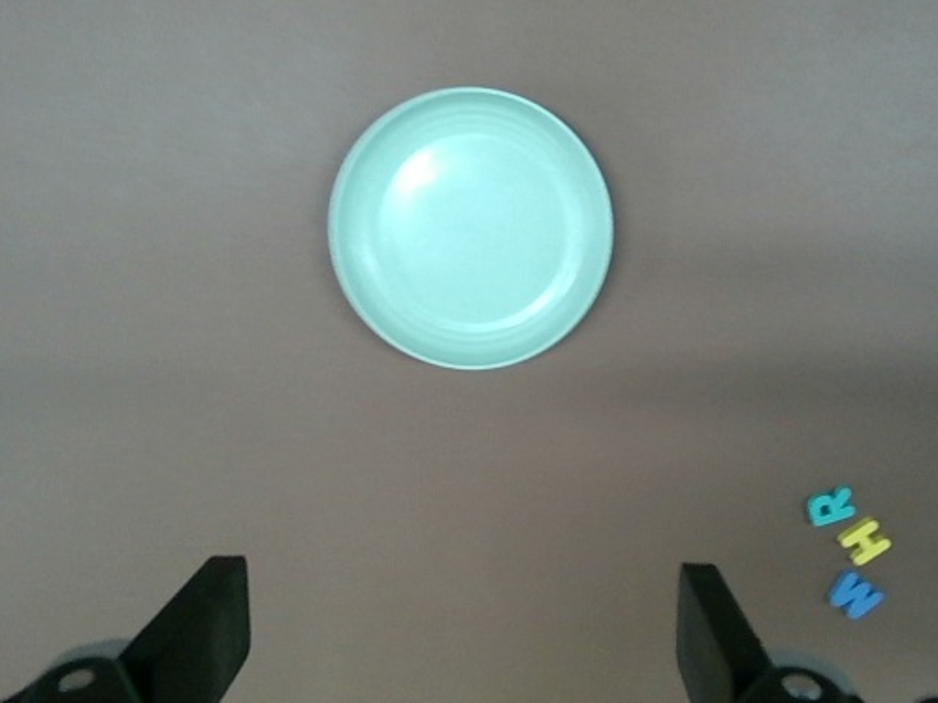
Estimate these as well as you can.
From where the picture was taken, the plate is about 0.534 m away.
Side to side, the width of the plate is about 0.199 m.
